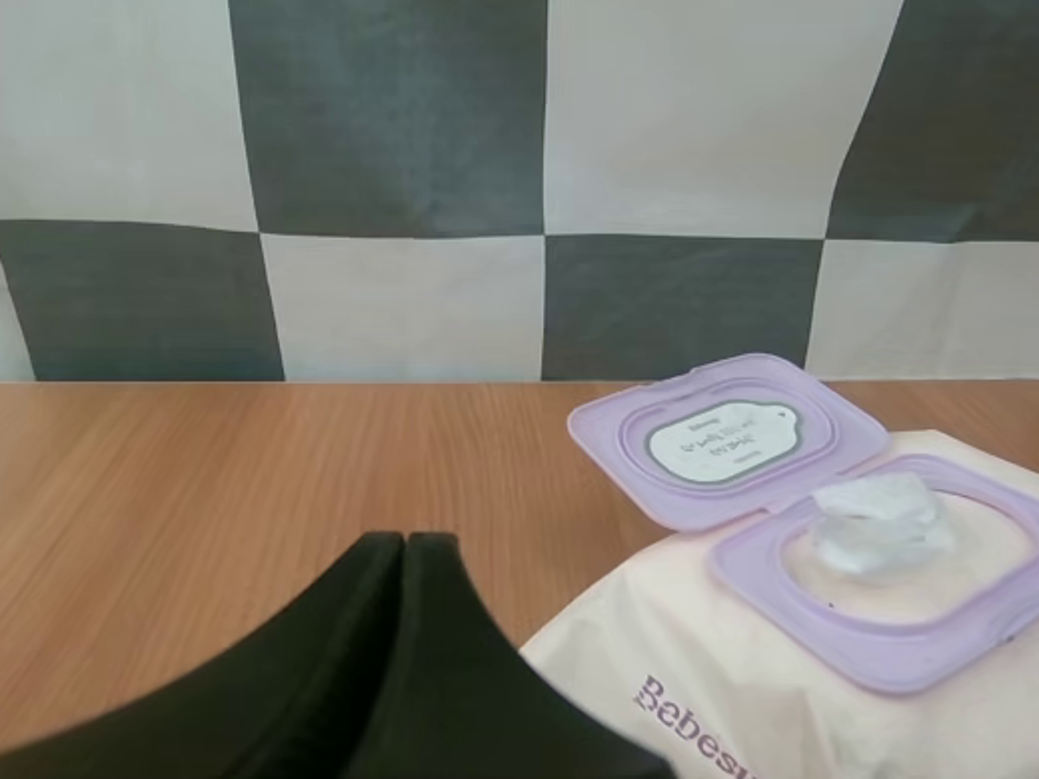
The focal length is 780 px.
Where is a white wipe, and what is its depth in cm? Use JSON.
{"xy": [884, 524], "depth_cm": 22.6}
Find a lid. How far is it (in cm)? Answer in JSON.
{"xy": [724, 440], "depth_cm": 28.4}
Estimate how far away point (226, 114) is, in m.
0.390
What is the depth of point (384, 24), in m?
0.369
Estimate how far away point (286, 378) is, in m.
0.462
